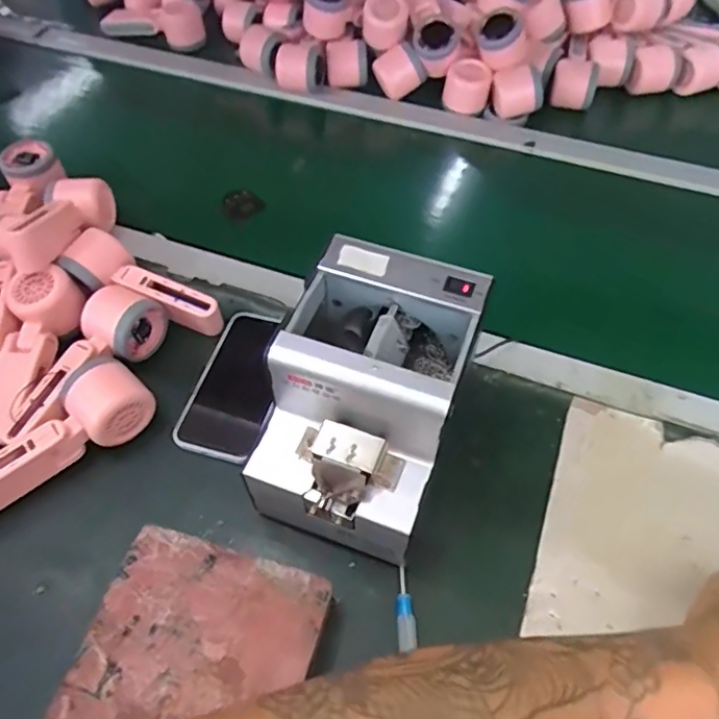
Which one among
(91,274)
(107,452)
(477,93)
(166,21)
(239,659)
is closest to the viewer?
(239,659)

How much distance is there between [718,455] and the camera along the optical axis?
0.490 metres

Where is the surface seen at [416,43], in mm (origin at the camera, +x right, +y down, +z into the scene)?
(73, -409, 762)

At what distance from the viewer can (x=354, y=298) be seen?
0.445 meters

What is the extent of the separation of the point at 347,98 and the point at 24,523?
2.128 ft

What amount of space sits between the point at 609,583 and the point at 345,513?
21.2 cm

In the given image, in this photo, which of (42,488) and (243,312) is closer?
(42,488)

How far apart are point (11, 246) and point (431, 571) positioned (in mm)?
470

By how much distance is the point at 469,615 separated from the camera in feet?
1.415

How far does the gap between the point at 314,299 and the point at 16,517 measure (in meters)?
0.305

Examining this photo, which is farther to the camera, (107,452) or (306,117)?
(306,117)

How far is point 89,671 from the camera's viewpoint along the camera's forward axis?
375 mm

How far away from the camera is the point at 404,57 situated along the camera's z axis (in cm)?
77.8

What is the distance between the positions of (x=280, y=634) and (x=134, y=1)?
965mm

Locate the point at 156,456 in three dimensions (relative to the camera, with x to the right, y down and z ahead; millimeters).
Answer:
(-181, 87, 525)

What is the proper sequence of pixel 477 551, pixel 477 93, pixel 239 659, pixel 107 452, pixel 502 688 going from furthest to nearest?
pixel 477 93
pixel 107 452
pixel 477 551
pixel 239 659
pixel 502 688

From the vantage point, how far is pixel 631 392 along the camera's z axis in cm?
53.3

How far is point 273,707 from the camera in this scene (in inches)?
9.99

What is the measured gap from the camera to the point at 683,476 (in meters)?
0.483

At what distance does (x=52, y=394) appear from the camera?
0.492 meters

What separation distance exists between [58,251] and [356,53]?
47.5cm

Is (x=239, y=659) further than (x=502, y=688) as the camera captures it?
Yes

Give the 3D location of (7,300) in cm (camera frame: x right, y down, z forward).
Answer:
(-31.8, -5.3, 53.3)
